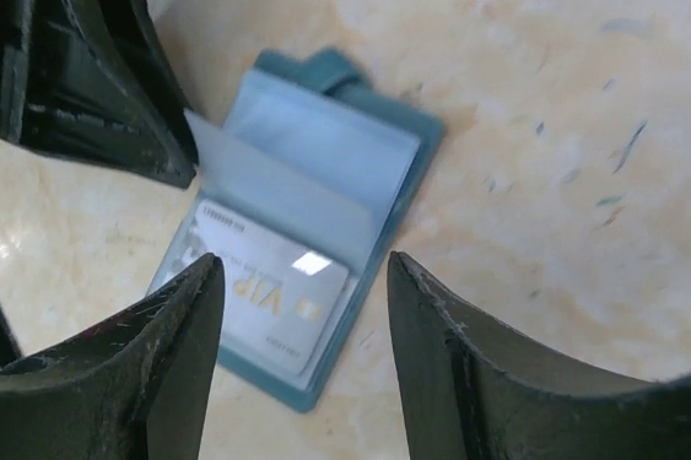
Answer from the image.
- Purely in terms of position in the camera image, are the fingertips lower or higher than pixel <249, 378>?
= higher
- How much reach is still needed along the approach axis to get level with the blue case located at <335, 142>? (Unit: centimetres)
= 10.2
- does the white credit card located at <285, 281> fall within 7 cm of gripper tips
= no
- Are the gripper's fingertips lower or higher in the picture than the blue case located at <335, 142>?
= lower
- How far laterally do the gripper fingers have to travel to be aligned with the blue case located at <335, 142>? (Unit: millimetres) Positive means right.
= 12
